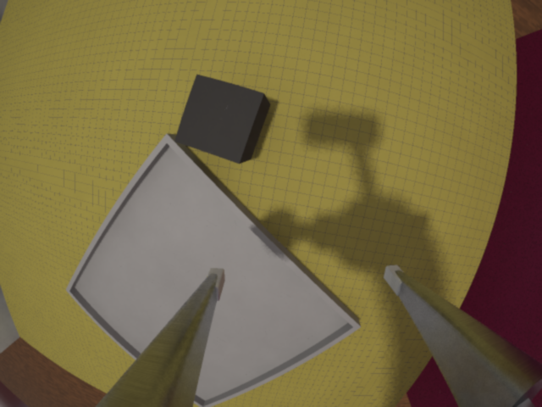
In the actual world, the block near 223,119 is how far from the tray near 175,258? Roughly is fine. 160 millimetres
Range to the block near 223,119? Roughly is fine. 175 millimetres
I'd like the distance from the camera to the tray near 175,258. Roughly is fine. 260 millimetres
